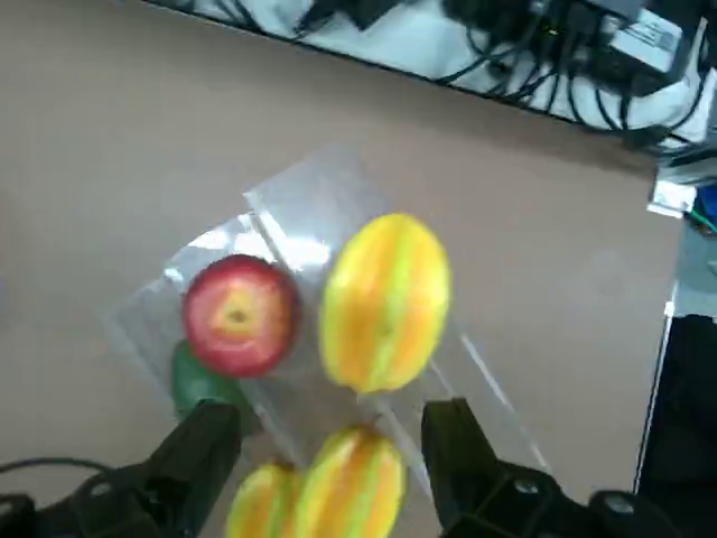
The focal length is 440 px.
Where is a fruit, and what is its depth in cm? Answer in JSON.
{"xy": [387, 294], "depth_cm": 22.2}
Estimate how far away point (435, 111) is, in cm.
44.8
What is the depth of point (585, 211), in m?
0.478
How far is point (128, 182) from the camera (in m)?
0.400
